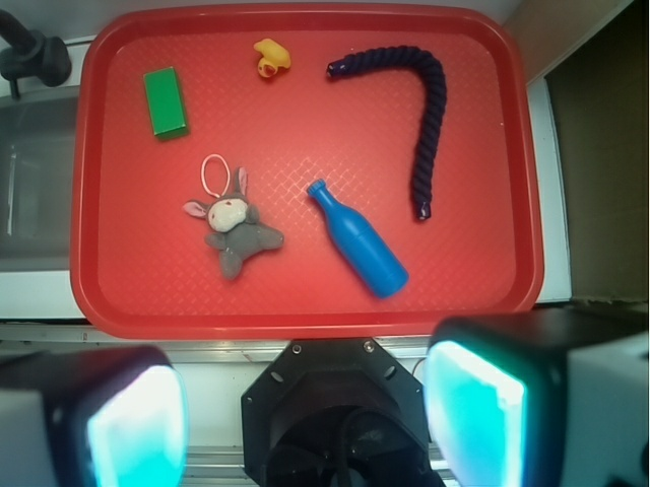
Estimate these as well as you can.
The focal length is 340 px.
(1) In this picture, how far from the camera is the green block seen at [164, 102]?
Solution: 297 millimeters
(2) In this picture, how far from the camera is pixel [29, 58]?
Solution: 281 millimeters
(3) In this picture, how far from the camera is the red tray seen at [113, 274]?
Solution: 292 millimeters
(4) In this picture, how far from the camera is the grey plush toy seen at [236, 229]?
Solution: 285 millimeters
